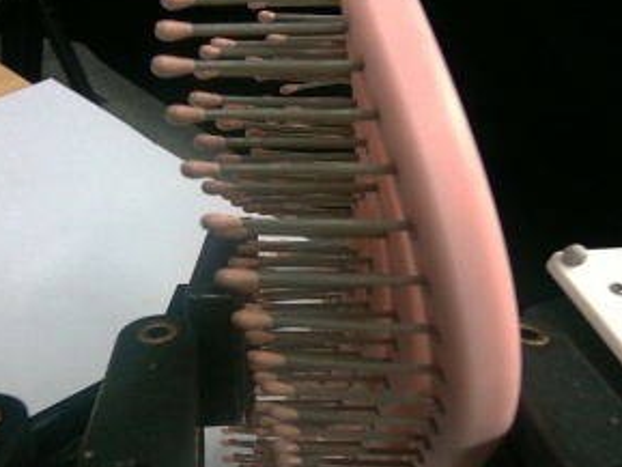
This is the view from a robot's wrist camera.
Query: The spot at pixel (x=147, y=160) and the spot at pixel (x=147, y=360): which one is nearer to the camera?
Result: the spot at pixel (x=147, y=360)
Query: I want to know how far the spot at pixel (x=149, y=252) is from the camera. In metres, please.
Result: ~0.356 m
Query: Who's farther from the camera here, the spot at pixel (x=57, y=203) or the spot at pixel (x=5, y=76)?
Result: the spot at pixel (x=5, y=76)
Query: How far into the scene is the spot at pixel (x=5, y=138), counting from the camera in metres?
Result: ~0.370 m
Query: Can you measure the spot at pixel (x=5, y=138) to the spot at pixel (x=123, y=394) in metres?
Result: ~0.401 m
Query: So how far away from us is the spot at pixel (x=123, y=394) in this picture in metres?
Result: ~0.058 m
